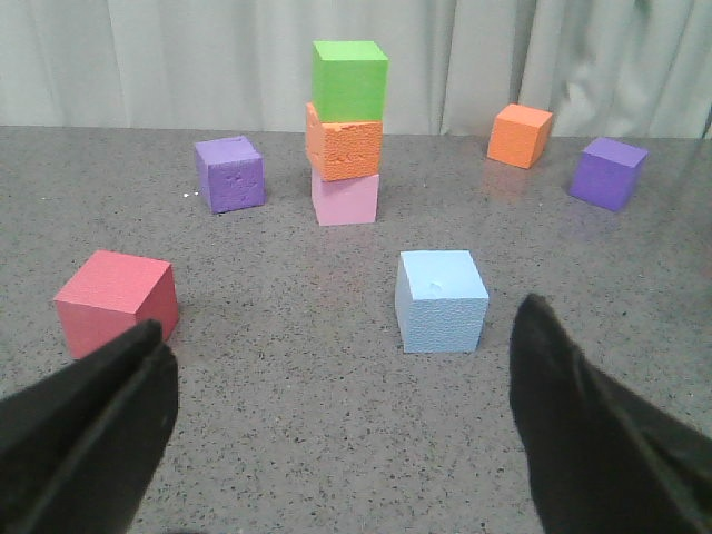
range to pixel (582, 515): 8.4 centimetres.
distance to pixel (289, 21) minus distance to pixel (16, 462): 64.2 centimetres.
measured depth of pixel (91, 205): 59.5 centimetres.
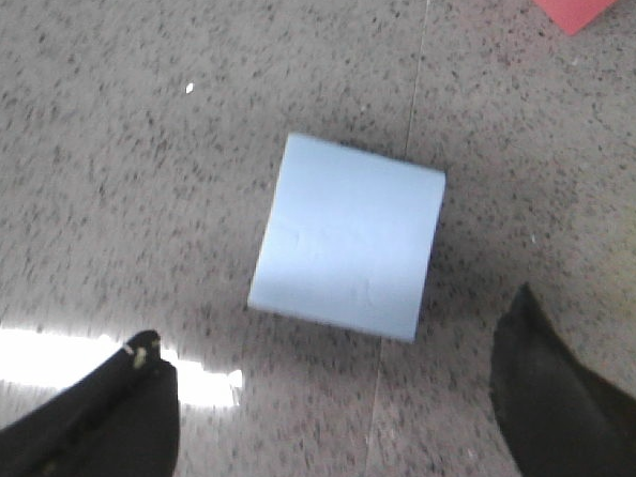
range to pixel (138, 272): 23.3 centimetres.
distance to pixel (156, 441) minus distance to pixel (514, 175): -14.7 centimetres.
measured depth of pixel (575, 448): 8.2 centimetres.
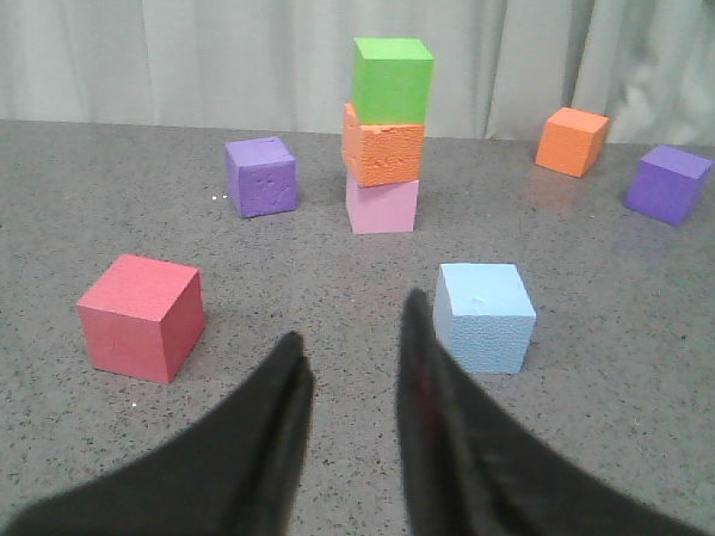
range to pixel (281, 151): 59.8 centimetres.
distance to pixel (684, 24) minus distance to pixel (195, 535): 65.8 centimetres.
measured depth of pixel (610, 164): 75.4 centimetres.
